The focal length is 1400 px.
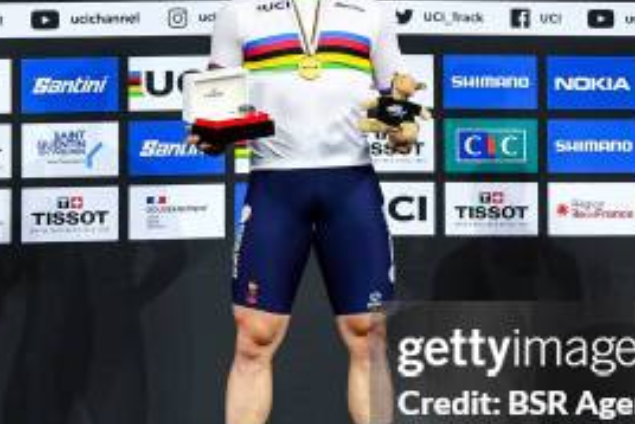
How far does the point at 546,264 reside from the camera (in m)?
4.97

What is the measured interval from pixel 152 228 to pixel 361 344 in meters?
1.30

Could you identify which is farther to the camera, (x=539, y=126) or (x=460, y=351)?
(x=539, y=126)

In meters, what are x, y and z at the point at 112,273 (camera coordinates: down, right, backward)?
(0.21, -0.70, -4.78)

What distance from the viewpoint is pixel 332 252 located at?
3.71m

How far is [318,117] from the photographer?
3.66m

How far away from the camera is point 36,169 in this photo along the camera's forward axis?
4.71m

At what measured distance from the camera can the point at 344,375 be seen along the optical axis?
4904 mm

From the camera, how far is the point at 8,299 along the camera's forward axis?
4.75 metres

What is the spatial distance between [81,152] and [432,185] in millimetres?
1216

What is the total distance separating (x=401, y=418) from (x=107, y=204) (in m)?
1.63

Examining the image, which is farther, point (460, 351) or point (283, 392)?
point (283, 392)

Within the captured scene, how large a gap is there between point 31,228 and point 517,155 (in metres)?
1.70

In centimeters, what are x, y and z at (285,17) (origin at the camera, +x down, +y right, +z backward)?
(-51, -8, -370)

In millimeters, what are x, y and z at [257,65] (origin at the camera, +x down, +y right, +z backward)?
(-387, -159, -3692)

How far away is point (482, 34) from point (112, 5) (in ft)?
4.20

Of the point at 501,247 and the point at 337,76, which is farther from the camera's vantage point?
the point at 501,247

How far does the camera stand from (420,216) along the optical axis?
491cm

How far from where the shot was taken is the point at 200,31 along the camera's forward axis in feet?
15.7

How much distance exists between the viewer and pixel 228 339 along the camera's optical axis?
16.0 ft

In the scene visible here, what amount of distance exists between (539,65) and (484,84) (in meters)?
0.20
